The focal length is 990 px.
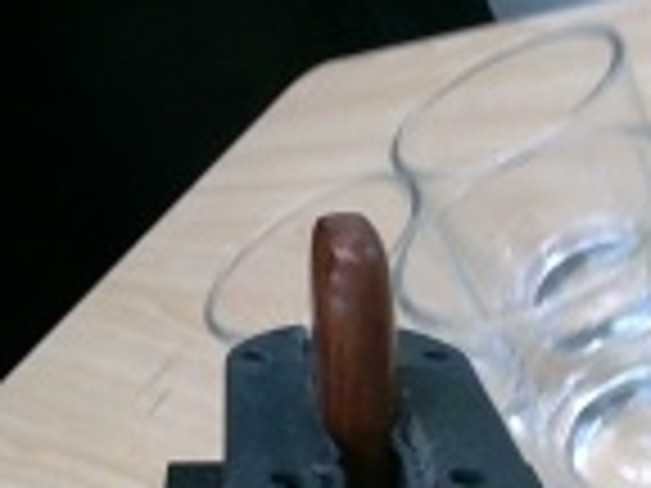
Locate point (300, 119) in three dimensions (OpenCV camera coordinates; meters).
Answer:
(-0.017, -0.078, 0.645)

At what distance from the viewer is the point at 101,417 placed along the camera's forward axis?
1.529 feet

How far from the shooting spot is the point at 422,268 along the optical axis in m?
0.260

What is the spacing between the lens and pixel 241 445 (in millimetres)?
84

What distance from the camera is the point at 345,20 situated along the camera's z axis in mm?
1706

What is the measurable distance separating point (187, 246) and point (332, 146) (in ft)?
0.336

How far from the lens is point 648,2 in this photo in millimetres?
503

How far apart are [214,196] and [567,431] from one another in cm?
40.8

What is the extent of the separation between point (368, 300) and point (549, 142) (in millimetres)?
194

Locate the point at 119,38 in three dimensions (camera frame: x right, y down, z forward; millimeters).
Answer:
(-325, -319, 1561)

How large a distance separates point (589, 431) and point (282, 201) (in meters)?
0.336

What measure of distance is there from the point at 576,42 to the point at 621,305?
12.2 centimetres

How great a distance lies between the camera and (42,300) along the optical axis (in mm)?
1498

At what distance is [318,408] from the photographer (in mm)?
90

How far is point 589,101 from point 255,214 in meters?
0.311

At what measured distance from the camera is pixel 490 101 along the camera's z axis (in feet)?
1.076

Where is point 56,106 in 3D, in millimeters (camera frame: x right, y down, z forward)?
(-411, -208, 1498)

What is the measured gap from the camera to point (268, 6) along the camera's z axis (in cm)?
171.5
